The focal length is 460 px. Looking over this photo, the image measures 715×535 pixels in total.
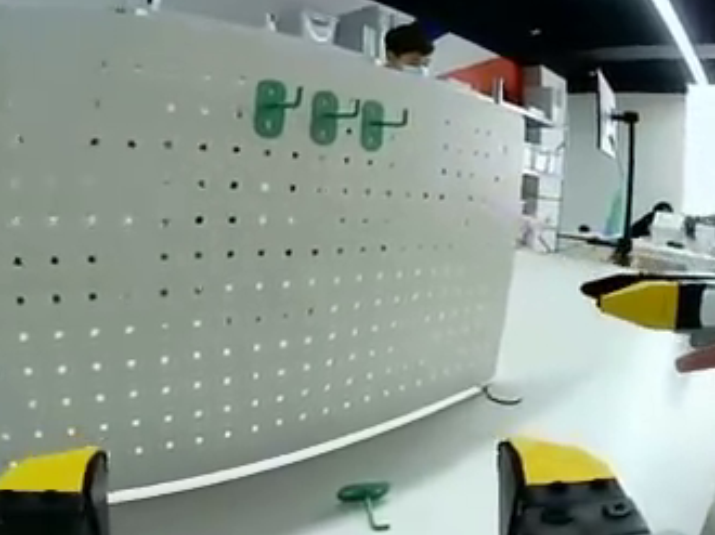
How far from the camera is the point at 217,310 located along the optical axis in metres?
0.33

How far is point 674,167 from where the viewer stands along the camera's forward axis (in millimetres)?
4387

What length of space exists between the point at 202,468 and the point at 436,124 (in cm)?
39.3

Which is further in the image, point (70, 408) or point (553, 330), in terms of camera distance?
point (553, 330)

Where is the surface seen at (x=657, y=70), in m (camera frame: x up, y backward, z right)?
(2.162, -4.127, 3.578)

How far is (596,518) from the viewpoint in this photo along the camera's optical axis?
7.5cm

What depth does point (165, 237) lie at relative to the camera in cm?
29.6

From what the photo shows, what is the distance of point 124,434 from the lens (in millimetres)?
301

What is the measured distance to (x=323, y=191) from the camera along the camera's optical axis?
1.224 ft

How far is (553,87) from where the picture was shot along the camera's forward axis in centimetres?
428.3

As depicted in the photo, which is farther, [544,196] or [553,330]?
[544,196]

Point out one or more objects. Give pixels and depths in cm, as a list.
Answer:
- pegboard (163, 252): 29.7 cm

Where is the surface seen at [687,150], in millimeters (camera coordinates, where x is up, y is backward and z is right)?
(1264, -4249, 3959)

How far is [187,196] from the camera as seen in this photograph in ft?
0.98

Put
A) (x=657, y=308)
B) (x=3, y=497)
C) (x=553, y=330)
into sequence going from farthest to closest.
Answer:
(x=553, y=330) > (x=657, y=308) > (x=3, y=497)

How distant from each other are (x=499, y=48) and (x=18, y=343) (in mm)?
4867

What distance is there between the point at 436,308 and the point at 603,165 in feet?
17.33

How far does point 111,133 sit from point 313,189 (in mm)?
166
